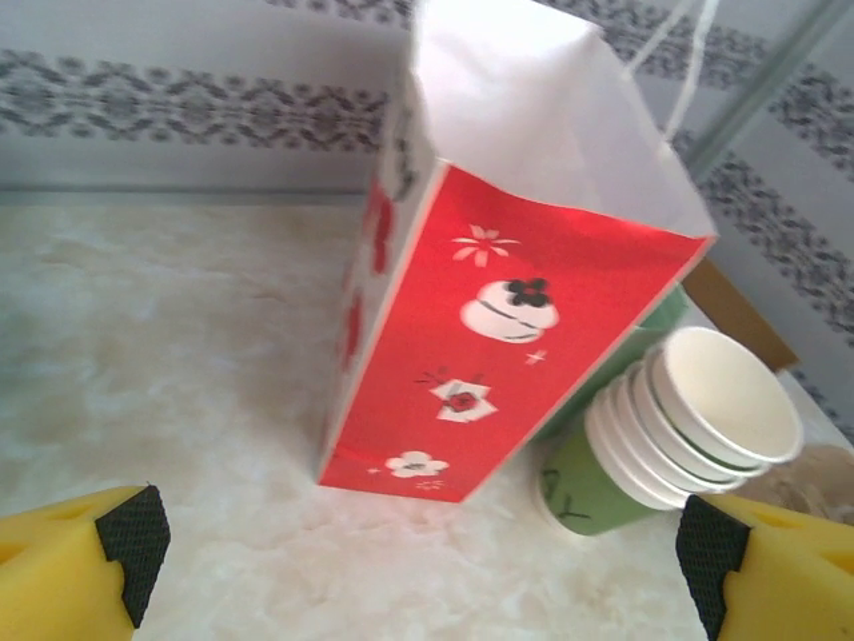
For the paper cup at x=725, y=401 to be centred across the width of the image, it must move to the left.
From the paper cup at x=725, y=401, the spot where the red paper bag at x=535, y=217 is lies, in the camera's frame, 14.3 cm to the left, 8.3 cm up and 12.9 cm back.
